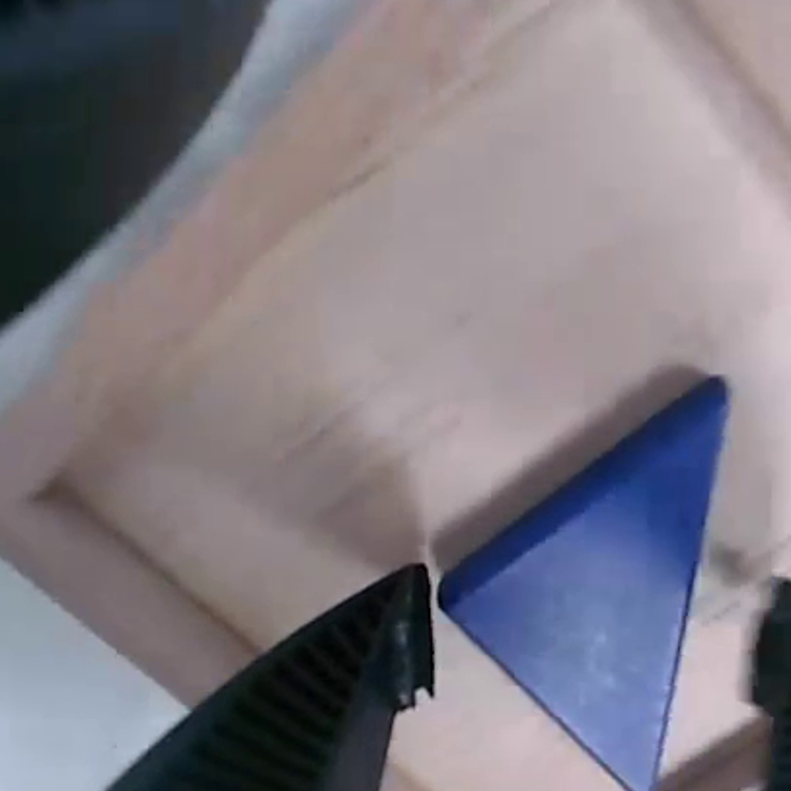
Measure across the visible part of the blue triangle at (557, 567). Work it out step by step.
Real size ~ 2.9 cm
Opposite edges: (475, 551), (693, 595)
Apparent size = sqrt((693 - 475)**2 + (595 - 551)**2) = 222 px
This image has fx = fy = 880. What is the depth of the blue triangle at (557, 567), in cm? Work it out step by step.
Depth = focal length * real size / apparent size = 880 * 2.9 / 222 = 11.5 cm
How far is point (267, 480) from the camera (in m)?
0.12
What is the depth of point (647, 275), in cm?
10.2
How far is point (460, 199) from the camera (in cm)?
9.9
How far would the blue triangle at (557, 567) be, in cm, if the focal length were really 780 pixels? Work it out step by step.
Depth = focal length * real size / apparent size = 780 * 2.9 / 222 = 10.2 cm
